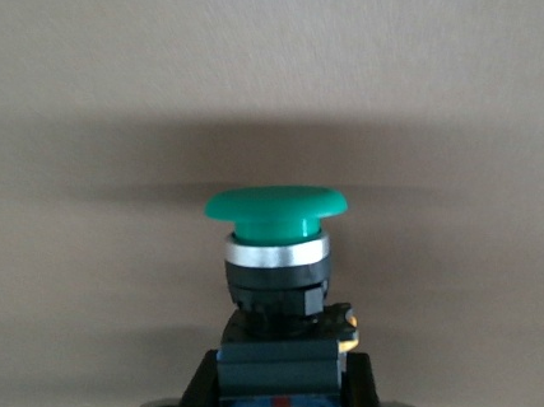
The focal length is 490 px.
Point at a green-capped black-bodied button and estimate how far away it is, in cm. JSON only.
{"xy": [270, 214], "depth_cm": 12.7}
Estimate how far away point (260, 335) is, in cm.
13.5
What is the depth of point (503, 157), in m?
0.169
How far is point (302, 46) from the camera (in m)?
0.159
